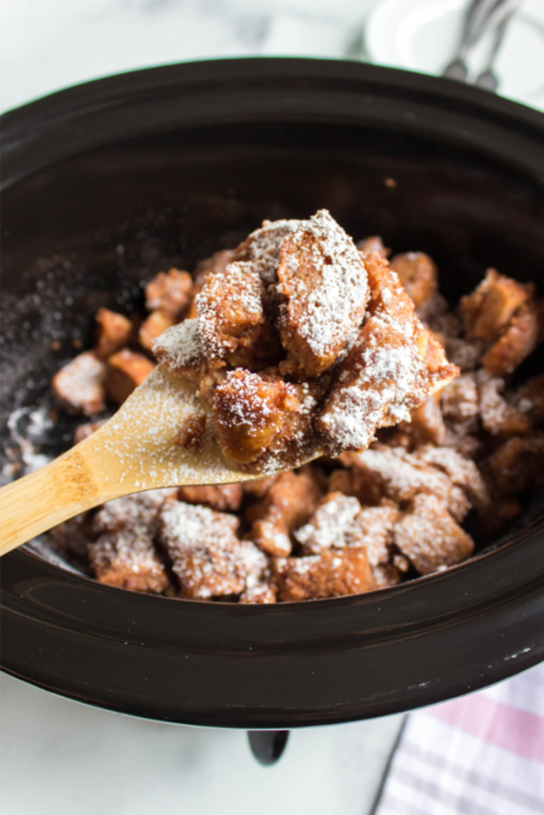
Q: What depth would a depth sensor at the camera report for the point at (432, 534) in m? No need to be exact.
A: about 0.31 m
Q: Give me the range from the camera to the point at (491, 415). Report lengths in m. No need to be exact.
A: about 0.34 m
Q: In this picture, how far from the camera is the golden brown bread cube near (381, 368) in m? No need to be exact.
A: about 0.26 m
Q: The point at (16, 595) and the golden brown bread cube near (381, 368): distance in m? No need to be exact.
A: about 0.11 m
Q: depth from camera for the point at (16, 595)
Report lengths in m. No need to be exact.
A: about 0.26 m
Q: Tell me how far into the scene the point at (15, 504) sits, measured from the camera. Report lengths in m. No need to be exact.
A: about 0.26 m
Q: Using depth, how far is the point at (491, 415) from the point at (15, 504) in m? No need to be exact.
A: about 0.15 m
